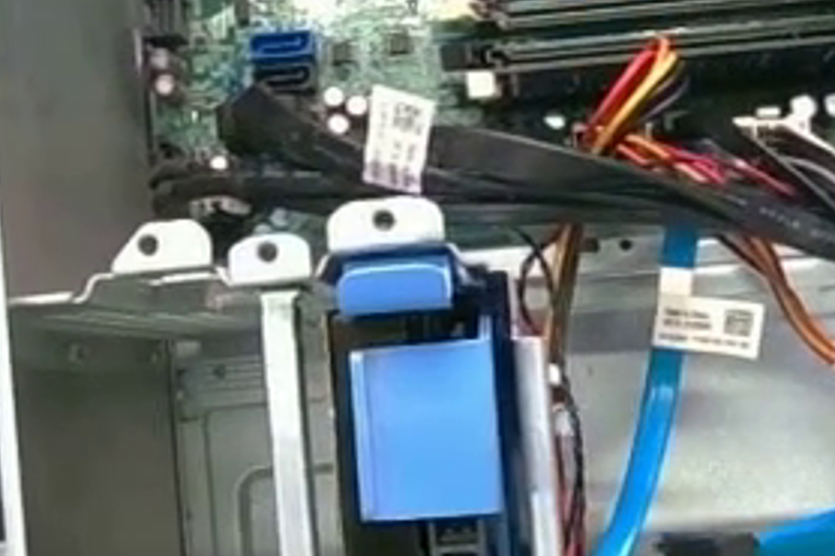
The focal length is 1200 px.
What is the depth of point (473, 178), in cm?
24.8
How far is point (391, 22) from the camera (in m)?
0.32
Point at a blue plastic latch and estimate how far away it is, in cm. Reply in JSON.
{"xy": [422, 395], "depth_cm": 17.8}
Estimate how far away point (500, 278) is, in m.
0.19
